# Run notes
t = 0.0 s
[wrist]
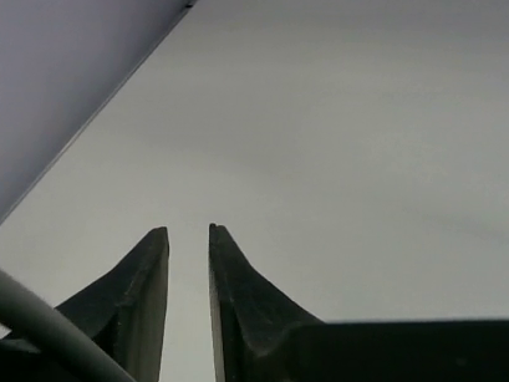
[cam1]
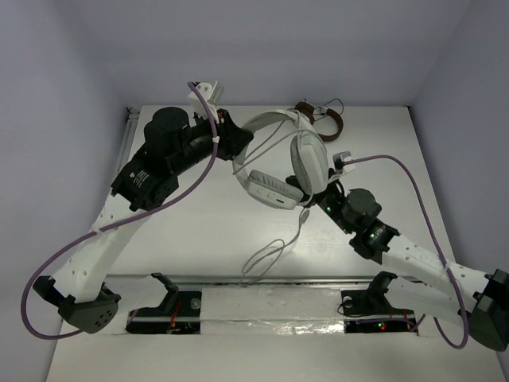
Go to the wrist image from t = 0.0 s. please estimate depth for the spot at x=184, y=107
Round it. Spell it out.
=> sixty-five centimetres
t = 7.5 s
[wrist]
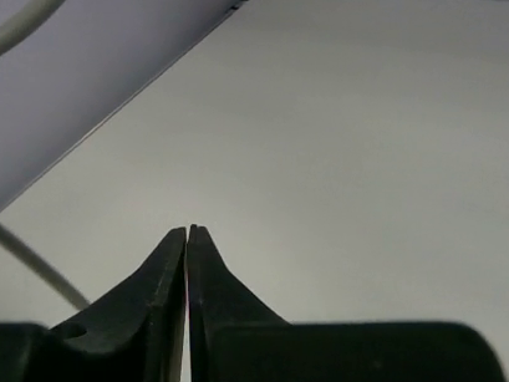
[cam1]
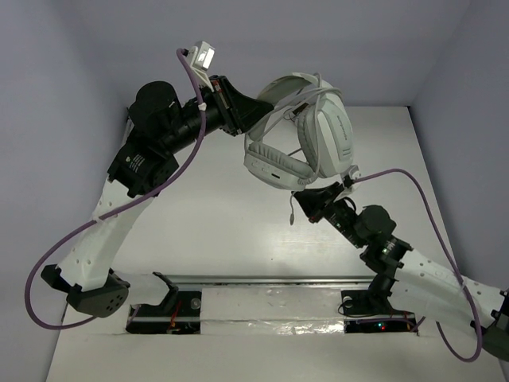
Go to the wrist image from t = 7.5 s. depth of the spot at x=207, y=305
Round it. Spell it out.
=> nine centimetres
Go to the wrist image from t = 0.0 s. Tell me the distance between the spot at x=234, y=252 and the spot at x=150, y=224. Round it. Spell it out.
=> forty-four centimetres
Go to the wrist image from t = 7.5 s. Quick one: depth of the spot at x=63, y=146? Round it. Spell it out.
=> seventy-seven centimetres
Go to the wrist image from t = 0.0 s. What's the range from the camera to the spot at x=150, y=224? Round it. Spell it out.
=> fifty-four centimetres
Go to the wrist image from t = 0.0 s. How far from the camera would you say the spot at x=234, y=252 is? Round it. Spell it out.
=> twelve centimetres
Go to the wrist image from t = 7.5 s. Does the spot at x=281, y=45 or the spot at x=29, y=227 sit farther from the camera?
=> the spot at x=281, y=45
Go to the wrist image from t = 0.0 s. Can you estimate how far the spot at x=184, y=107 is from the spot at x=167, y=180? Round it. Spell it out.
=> twelve centimetres
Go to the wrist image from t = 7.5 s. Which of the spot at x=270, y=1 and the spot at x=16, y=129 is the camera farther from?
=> the spot at x=270, y=1
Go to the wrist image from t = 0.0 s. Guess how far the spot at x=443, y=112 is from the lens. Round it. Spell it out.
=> forty-seven centimetres
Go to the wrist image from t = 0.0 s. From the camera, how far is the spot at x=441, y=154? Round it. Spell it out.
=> forty-five centimetres
